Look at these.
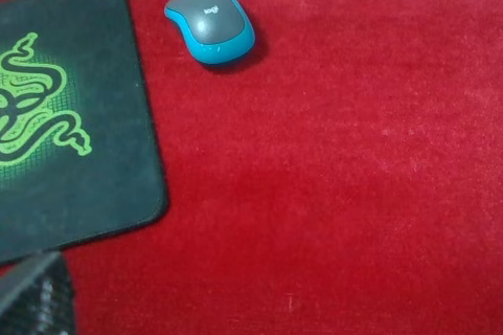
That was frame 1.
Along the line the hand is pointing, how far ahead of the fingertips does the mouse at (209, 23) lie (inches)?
Roughly 13.7 inches

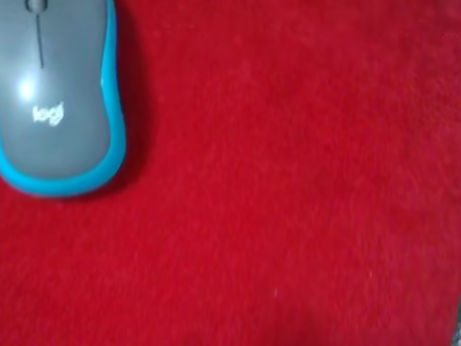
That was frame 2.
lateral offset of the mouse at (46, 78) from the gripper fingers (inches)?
2.2 inches to the left

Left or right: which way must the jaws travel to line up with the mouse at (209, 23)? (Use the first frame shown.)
Left

